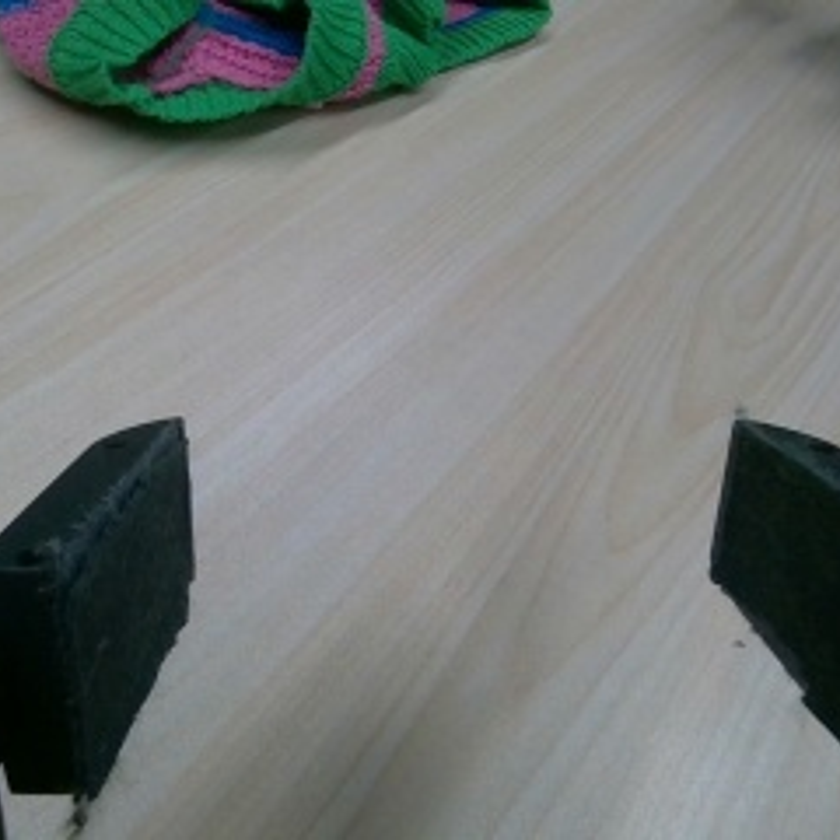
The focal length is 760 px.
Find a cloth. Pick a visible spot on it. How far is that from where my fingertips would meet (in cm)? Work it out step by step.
Where the fingertips would meet: pixel (453, 470), depth ≈ 11.4 cm
Cloth: pixel (243, 43), depth ≈ 23.3 cm
Ahead = object depth - fingertip depth = 23.3 - 11.4 = 11.9 cm
Right of the fingertips ≈ -5.5 cm
Down from the fingertips ≈ -12.4 cm
Total distance = √(ahead² + right² + down²) = √(11.9² + (-5.5)² + (-12.4)²) = 18.0 cm
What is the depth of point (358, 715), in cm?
13.6
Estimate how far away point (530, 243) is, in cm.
22.2
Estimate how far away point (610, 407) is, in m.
0.19
